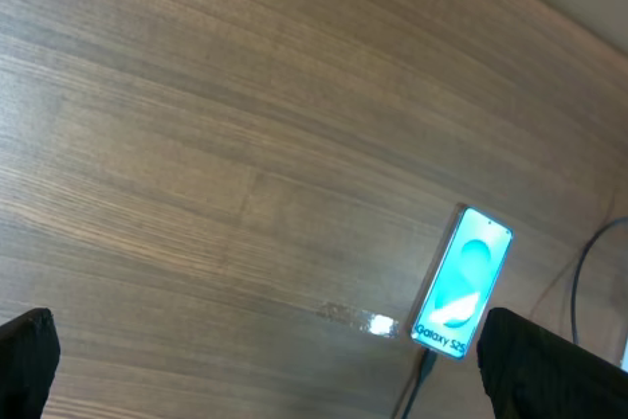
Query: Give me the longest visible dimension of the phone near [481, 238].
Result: 14.6 cm
